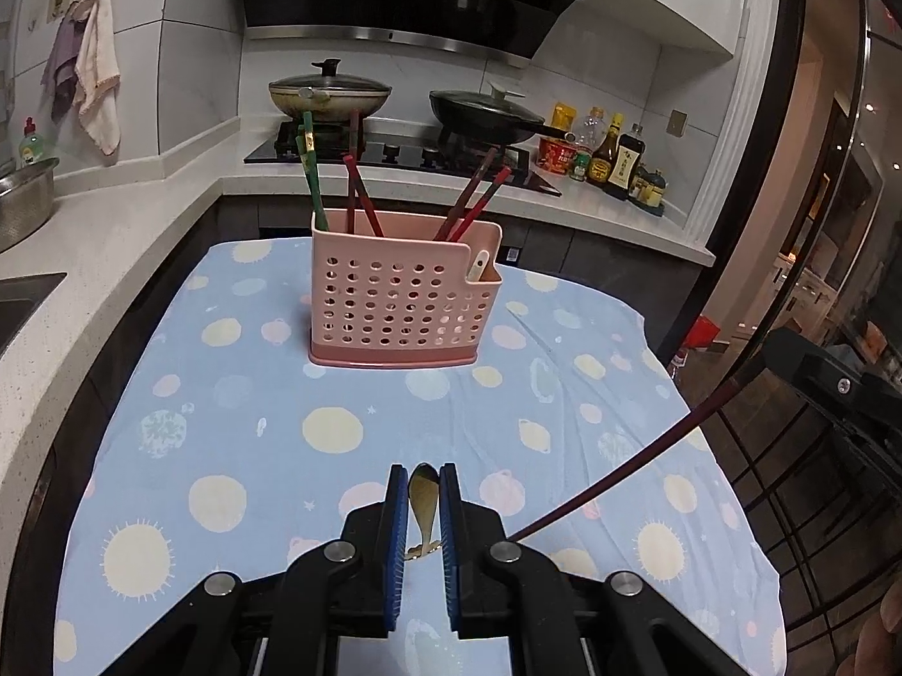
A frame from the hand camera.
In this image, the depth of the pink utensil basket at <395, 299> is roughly 35.5 cm.
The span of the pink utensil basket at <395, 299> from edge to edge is 17.7 cm.
